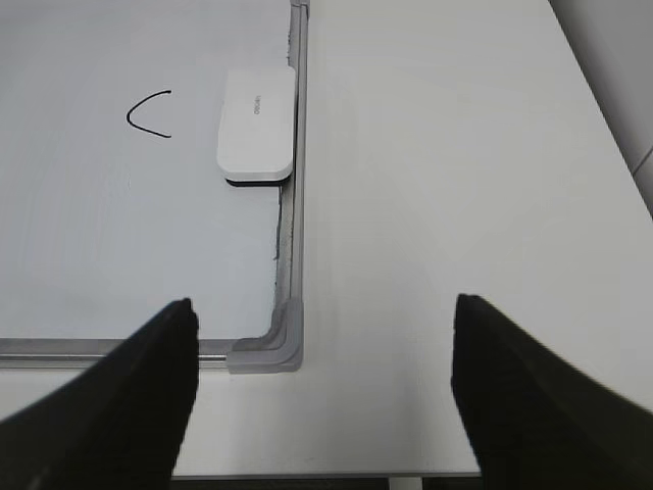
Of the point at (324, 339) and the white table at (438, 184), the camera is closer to the point at (324, 339).
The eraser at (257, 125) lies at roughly 45cm from the camera.
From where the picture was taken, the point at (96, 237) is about 39cm away.
